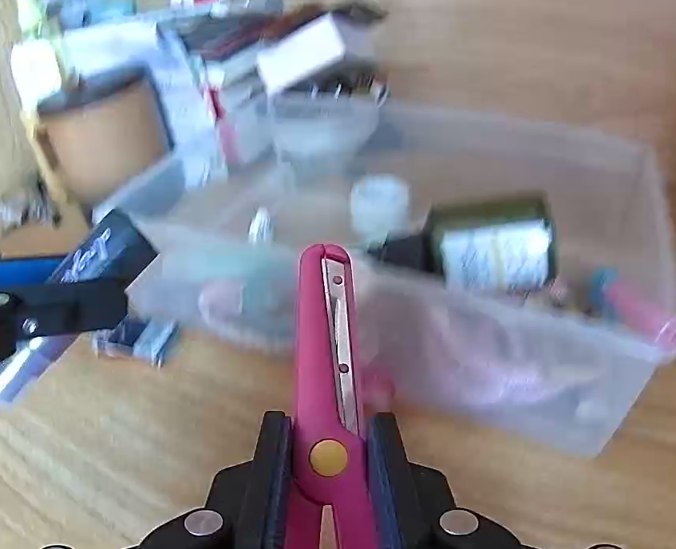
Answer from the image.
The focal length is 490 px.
Taking depth into account, what's the distance between the point at (289, 344) and the point at (487, 53), in cm?
28.0 cm.

Estimate the camera's range to the point at (431, 187). Report lengths in cm.
31.8 cm.

Camera distance of the point at (289, 344), in cm?
22.7 cm.

What's the depth to the point at (487, 53), in cm?
35.2 cm.

